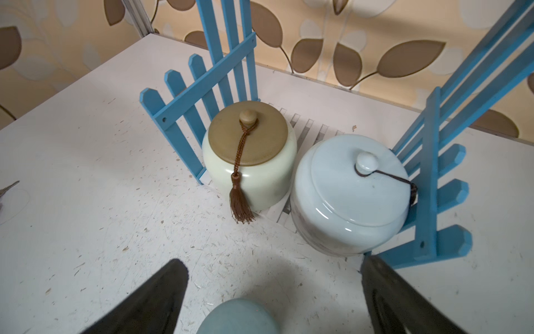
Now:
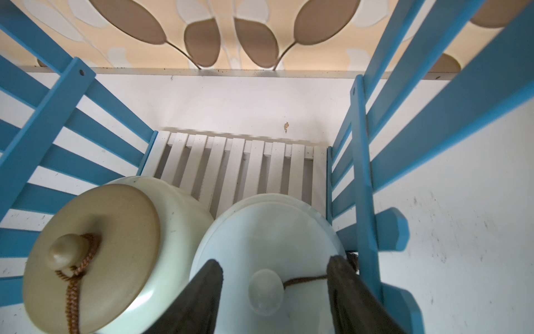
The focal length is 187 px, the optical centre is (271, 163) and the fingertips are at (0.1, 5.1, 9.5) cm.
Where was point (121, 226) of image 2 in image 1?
[269, 121]
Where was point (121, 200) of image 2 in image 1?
[269, 109]
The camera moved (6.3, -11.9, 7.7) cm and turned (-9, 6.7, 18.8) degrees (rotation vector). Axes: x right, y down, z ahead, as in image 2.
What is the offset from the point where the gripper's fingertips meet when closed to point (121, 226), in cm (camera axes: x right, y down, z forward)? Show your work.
In image 1: (269, 121)
Lens distortion: small
Without the rotation = (269, 121) rotated by (9, -6.7, -18.8) degrees = (227, 95)
Disparity in y = 95 - 226 = -131 px
Pixels from centre = 95 - 163 = -68 px
Depth = (focal length × move down - pixels from centre × move ahead) / disparity = (187 × (-11.9) - (-68) × 7.7) / (-131) = (-2225.3 - (-523.6)) / (-131) = -1701.7 / (-131) = 13.0 cm
Right of the camera ≈ -10.5 cm
Down from the camera ≈ 4.1 cm
Offset = (right, down, depth) - fingertips = (-10.5, 4.1, 13.0) - (0.1, 5.1, 9.5) = (-10.6, -1.0, 3.5) cm
Between the fingers? no
